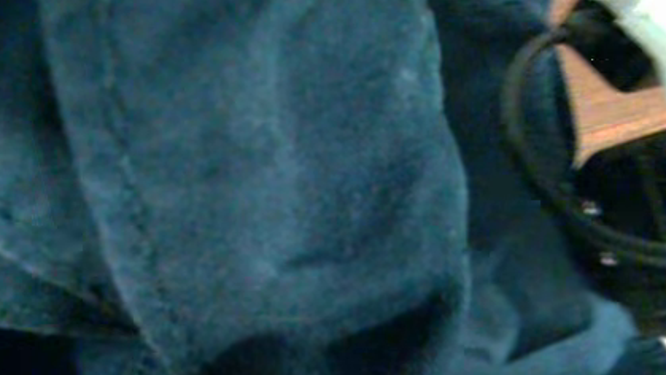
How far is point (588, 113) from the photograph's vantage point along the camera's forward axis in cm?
29.0

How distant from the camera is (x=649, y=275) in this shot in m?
0.161

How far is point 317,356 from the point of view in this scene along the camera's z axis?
0.074m

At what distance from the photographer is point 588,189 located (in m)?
0.186

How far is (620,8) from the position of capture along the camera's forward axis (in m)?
0.182

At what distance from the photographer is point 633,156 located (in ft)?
0.541

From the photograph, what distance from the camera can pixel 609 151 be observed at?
0.174 m

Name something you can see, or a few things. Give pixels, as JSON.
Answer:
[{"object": "navy fabric", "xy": [258, 159]}]
